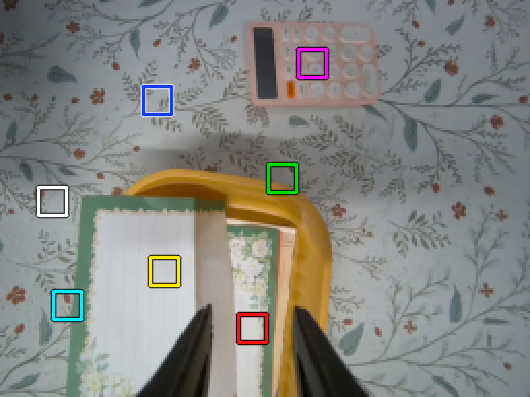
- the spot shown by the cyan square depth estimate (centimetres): 20.9
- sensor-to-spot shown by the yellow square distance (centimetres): 15.7
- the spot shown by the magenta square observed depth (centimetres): 23.7
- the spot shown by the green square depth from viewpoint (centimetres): 24.0
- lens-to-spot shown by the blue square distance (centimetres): 23.6
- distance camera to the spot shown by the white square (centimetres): 21.7
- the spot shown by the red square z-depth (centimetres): 20.3
